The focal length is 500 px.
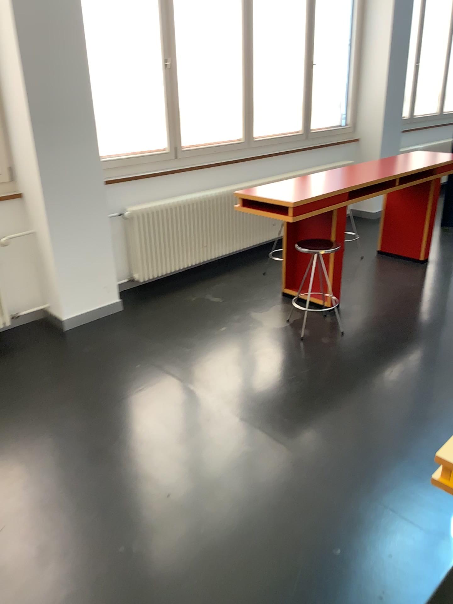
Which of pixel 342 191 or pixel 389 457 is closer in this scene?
pixel 389 457

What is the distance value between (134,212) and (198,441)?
210cm

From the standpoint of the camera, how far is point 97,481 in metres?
2.12

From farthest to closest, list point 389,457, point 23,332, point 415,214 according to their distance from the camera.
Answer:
1. point 415,214
2. point 23,332
3. point 389,457

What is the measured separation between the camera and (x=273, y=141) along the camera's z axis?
16.3 ft

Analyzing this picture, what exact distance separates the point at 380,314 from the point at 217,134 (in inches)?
87.5

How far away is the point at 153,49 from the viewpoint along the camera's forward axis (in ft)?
12.9

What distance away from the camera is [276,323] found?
352 centimetres

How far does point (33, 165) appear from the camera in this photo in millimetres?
3100

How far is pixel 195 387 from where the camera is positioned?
2795 mm

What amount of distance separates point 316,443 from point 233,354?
0.95m

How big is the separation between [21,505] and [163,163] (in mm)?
2861

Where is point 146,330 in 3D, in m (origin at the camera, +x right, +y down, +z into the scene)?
(-0.55, 0.24, 3.46)

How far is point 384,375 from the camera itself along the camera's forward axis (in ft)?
9.30

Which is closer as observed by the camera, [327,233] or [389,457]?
[389,457]

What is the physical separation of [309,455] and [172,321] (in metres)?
1.63

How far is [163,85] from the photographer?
4.02m

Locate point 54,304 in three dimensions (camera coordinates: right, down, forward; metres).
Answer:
(-1.19, 0.06, 3.49)

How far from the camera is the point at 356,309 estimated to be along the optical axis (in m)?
3.70

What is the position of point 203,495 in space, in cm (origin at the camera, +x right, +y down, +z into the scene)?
(-9, 81, 204)

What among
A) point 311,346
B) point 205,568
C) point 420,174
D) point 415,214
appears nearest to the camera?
point 205,568

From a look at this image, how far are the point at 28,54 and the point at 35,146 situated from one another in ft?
1.65

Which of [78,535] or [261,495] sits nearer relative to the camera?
[78,535]
